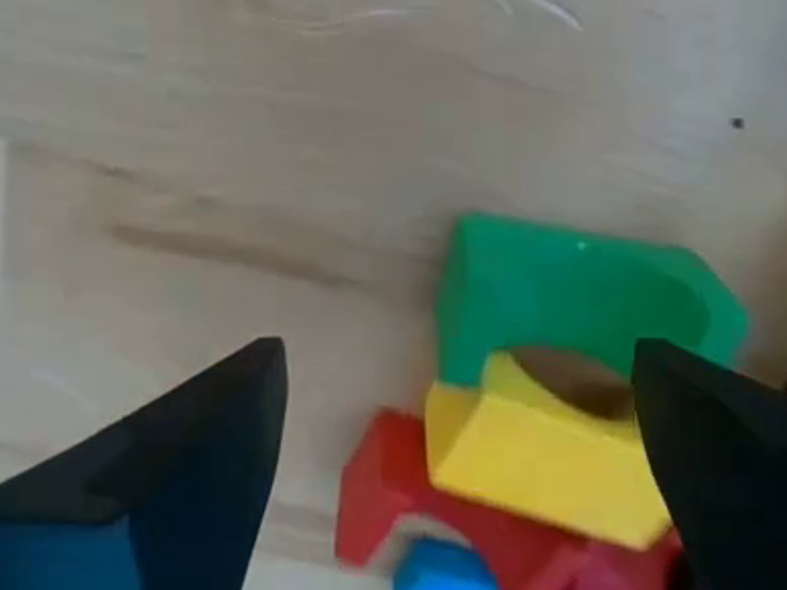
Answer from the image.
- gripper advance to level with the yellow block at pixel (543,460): 0.026 metres.
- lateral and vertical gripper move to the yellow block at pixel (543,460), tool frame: Right by 0.021 metres / down by 0.040 metres.
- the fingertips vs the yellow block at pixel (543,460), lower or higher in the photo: Higher.
